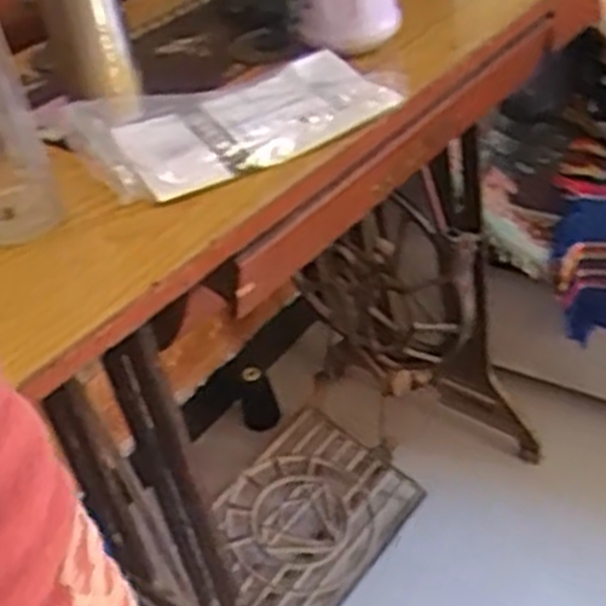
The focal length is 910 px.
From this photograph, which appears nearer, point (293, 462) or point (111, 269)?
point (111, 269)

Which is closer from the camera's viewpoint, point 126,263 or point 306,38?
point 126,263

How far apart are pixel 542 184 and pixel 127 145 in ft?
2.51

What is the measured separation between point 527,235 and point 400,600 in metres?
0.55

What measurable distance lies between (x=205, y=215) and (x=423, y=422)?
36.45 inches

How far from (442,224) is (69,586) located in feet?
2.82

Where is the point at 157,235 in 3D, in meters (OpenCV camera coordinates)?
(-0.104, -0.049, 0.671)

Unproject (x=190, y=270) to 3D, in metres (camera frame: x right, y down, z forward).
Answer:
(-0.077, -0.023, 0.635)

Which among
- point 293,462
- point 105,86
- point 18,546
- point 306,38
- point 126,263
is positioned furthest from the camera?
point 293,462

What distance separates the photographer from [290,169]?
0.71 meters

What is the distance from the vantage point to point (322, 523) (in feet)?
4.36

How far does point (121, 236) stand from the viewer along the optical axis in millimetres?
680

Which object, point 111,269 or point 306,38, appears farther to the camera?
point 306,38

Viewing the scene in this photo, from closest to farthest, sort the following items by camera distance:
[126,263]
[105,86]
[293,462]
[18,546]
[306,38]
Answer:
[18,546] → [126,263] → [105,86] → [306,38] → [293,462]

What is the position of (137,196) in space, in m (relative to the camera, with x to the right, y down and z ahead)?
(-0.124, -0.080, 0.699)

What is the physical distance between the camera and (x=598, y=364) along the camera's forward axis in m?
1.34

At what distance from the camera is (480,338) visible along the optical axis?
135.5 centimetres

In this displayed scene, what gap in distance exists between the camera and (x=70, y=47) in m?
0.78

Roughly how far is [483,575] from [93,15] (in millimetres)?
938

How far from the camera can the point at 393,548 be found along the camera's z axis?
4.400 feet

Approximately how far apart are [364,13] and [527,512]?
848 mm

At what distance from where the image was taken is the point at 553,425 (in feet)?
4.91

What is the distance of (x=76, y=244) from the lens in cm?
68.3
